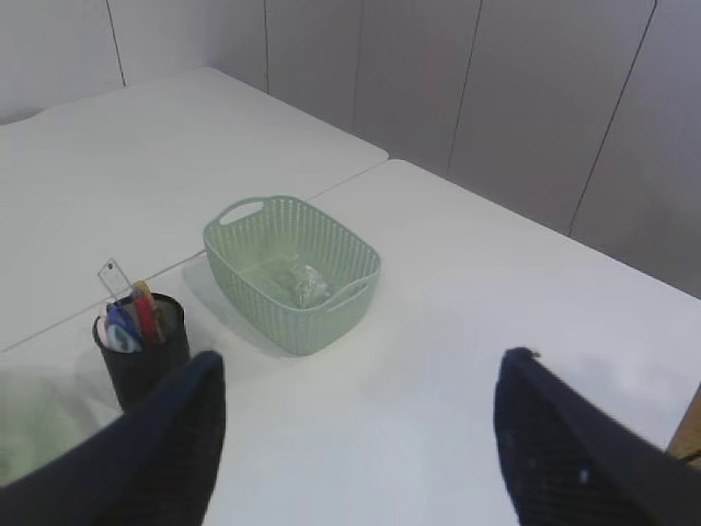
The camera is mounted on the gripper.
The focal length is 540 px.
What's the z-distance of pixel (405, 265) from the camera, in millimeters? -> I'd estimate 765 millimeters.
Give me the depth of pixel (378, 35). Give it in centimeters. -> The depth is 150.1 centimeters.
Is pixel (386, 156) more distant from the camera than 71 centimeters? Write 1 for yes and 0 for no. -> 1
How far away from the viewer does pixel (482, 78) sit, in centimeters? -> 133.0 centimeters.
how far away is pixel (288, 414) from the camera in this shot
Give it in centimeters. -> About 56.7 centimeters from the camera.
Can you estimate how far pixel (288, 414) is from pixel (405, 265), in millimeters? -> It comes to 286 millimeters.
